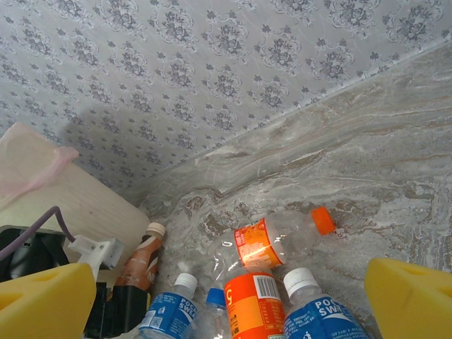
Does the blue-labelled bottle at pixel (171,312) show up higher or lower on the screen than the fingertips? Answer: lower
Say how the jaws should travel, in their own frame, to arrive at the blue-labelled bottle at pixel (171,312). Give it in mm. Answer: 66 left, 223 down, 155 forward
